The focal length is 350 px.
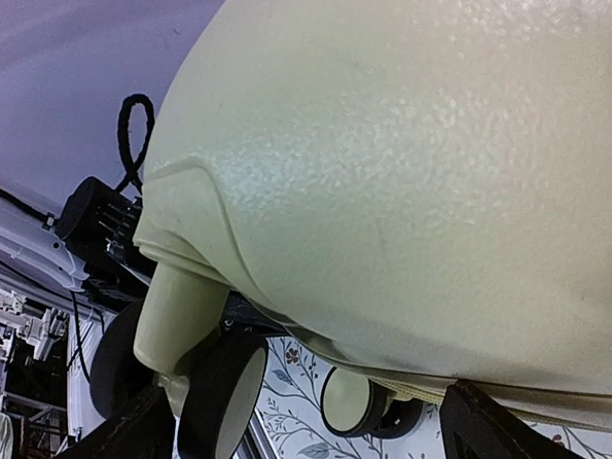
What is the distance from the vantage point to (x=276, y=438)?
0.929 ft

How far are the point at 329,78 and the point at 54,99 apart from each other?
2.048 ft

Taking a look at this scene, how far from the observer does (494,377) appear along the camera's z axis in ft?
0.241

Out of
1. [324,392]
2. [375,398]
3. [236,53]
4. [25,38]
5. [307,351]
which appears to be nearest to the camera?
[236,53]

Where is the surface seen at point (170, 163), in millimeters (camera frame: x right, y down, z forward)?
(-37, -18, 89)

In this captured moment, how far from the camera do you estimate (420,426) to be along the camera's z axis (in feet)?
0.699

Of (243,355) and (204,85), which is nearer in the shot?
(204,85)

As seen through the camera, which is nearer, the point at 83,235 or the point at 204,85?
the point at 204,85

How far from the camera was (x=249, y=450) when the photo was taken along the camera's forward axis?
29.8 centimetres

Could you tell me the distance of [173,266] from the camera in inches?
4.05

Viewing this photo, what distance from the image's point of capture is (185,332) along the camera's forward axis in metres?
0.102

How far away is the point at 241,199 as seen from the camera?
79 mm

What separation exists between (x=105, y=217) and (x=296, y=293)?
0.670ft

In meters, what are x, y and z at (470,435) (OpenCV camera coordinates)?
(0.043, 0.054, 0.074)

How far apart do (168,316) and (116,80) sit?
1.851 ft

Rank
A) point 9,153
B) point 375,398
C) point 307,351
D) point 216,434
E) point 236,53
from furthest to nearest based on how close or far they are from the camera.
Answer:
point 9,153, point 307,351, point 375,398, point 216,434, point 236,53

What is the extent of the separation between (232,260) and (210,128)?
3.4 centimetres

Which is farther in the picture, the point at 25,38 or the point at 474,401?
the point at 25,38

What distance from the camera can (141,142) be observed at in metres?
0.579

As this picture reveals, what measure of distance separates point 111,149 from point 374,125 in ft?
2.080

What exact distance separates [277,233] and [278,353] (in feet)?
0.916

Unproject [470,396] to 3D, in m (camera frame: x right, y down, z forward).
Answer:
(0.044, 0.044, 0.079)

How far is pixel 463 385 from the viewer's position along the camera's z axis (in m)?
0.085
